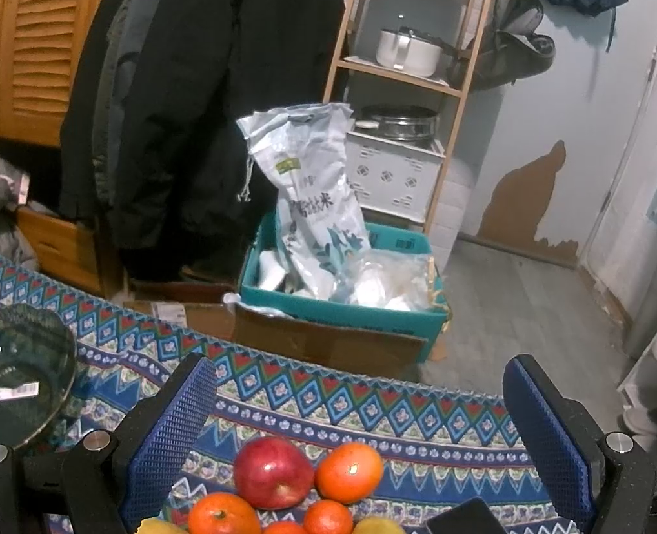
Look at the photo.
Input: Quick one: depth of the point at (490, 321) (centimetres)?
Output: 128.4cm
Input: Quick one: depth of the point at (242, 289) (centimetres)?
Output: 63.0cm
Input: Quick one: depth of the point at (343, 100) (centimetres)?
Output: 96.0cm
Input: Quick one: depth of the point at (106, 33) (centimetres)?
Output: 58.2cm
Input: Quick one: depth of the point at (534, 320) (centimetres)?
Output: 132.2cm
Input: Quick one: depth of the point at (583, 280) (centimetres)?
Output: 164.3cm
